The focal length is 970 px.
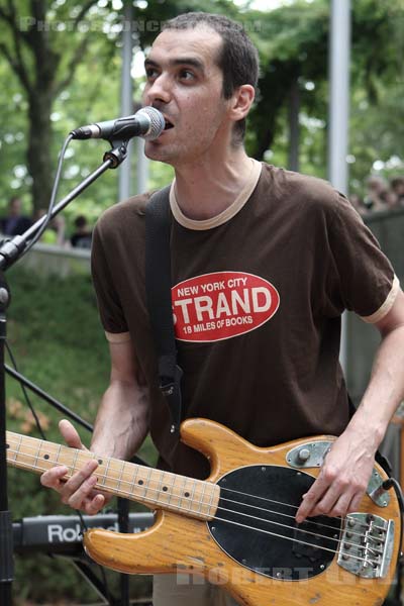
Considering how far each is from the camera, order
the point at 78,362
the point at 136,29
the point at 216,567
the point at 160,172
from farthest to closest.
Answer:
the point at 160,172 > the point at 136,29 > the point at 78,362 > the point at 216,567

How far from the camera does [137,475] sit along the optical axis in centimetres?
313

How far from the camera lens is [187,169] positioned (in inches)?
128

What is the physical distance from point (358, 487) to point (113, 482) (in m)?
0.77

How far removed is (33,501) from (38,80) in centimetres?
1017

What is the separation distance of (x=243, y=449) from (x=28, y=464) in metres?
0.68

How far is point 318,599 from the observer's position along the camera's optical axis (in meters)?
3.07

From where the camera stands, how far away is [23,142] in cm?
1858

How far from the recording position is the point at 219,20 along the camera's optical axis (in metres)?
3.29

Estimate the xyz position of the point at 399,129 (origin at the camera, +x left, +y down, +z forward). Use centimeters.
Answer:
(-352, -308, 1734)

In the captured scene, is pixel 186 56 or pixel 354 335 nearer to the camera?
pixel 186 56

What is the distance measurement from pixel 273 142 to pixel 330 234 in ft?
38.1

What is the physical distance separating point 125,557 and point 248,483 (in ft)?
1.50

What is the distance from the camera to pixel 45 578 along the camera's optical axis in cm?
743

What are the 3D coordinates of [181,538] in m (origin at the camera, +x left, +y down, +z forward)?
(0.07, 0.74, 3.06)

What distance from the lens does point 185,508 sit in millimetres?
3092

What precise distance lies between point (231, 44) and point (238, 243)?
0.67 m

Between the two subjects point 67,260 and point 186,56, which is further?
point 67,260

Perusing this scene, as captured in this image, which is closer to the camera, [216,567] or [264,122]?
[216,567]

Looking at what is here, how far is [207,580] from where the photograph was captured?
3.11 metres

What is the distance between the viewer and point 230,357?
3.14m

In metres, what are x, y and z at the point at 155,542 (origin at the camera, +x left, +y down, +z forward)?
(0.15, 0.75, 3.03)

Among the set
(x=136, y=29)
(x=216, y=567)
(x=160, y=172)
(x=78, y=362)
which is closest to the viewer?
(x=216, y=567)
